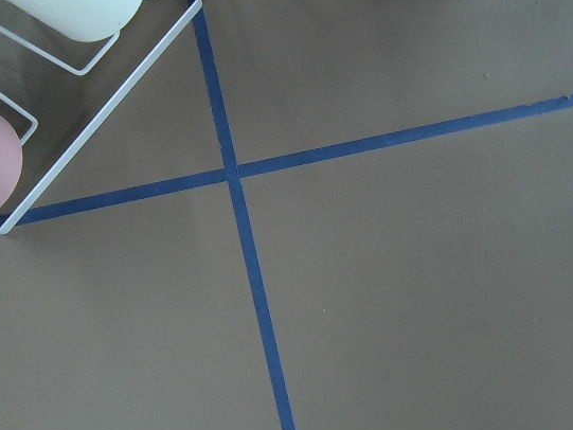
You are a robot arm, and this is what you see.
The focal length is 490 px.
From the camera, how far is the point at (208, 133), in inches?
approx. 14.6in
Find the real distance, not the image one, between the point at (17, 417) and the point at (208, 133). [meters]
approx. 0.251m
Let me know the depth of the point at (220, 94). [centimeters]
approx. 37.2cm
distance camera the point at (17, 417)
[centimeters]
approx. 35.8cm
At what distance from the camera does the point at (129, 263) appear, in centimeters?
approx. 36.6cm
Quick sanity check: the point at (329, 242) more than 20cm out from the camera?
yes
